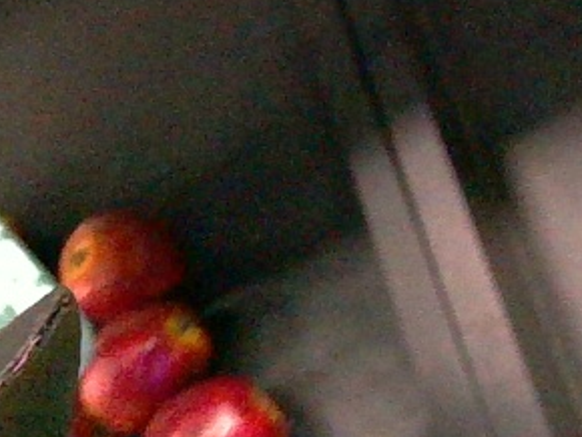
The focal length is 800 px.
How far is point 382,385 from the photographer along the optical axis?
0.452m

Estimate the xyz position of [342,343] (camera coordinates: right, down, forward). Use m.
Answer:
(0.030, 0.072, 0.473)

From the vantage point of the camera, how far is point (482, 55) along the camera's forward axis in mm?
472

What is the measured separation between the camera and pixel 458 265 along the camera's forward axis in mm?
410

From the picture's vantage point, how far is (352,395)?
46.1 cm

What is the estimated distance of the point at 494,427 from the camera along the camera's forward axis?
14.87 inches

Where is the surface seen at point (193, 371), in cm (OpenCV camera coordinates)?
(-5.7, 9.1, 49.3)

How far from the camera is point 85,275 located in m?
0.531

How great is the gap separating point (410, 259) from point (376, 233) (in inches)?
1.05

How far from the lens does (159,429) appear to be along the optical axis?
1.489ft

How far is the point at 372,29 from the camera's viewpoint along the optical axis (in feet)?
1.563

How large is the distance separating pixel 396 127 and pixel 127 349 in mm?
207

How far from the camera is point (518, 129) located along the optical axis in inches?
17.64

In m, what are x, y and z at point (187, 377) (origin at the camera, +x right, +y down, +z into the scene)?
(-0.060, 0.093, 0.489)
